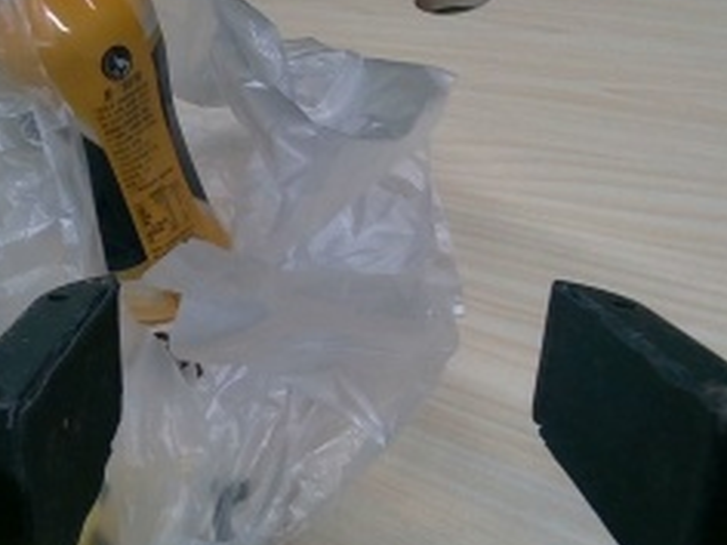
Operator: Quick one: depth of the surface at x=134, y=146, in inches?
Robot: It's 8.4 in away.
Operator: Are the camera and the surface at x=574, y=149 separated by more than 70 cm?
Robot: No.
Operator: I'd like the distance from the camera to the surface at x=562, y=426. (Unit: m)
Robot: It's roughly 0.099 m from the lens.
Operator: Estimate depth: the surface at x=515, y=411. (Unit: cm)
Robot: I'd estimate 23.2 cm.
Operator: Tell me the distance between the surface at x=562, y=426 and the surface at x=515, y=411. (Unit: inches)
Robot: They're about 5.4 in apart.
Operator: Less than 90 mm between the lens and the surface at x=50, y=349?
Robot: Yes.
